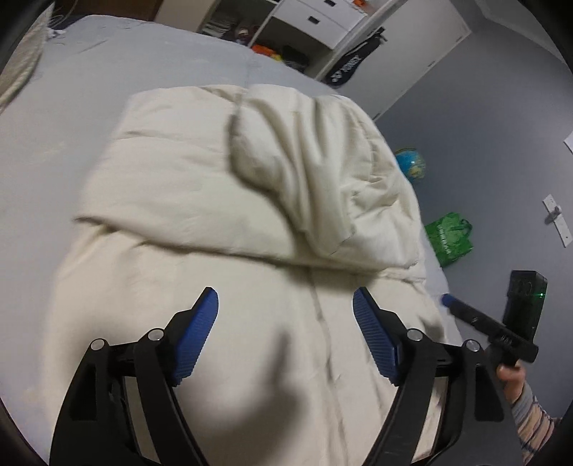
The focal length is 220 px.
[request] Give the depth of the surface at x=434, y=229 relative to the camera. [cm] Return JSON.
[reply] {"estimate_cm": 123.9}
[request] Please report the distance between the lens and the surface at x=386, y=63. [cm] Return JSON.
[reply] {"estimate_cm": 146.3}
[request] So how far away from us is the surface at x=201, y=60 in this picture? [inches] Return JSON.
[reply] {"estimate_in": 14.5}
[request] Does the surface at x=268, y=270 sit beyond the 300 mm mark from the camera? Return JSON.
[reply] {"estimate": false}
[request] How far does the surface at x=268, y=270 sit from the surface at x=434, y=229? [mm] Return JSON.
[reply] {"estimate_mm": 1463}
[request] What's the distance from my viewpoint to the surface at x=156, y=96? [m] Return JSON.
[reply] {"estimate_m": 0.183}
